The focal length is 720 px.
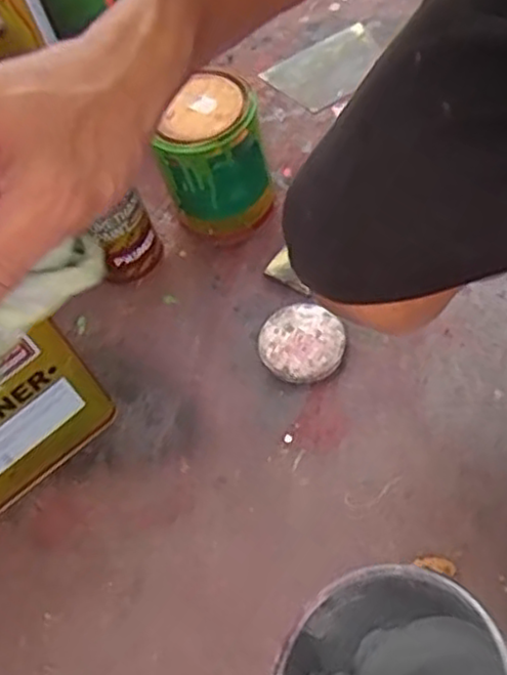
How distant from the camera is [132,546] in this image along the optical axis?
1.956 ft

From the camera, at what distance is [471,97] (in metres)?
0.37

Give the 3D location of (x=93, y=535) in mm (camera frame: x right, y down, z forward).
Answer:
(-131, 162, 603)

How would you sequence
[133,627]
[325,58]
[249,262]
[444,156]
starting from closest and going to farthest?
[444,156]
[133,627]
[249,262]
[325,58]

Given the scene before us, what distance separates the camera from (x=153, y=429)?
0.65 meters

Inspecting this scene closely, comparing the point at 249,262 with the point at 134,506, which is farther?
the point at 249,262

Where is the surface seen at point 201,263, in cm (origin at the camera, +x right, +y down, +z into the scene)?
(-5.2, -7.5, 74.0)

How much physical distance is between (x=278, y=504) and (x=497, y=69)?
0.36 meters

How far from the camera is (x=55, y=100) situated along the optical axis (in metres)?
0.28

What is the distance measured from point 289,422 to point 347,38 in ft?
1.66

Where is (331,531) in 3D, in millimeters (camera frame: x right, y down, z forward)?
(61, 152, 565)

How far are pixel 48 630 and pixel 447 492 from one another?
0.33m

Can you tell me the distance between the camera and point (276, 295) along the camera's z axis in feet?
2.28

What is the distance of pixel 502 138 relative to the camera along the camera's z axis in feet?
1.22

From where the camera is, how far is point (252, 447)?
2.036 feet

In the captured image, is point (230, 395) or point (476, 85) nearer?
point (476, 85)

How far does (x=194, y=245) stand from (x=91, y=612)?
0.36 meters

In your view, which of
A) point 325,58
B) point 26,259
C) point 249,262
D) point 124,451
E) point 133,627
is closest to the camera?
point 26,259

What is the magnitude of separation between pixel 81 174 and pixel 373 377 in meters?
0.40

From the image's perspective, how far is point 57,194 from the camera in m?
0.28

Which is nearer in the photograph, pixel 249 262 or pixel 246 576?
pixel 246 576

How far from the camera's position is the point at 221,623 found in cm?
54.5

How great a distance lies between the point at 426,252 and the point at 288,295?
314mm
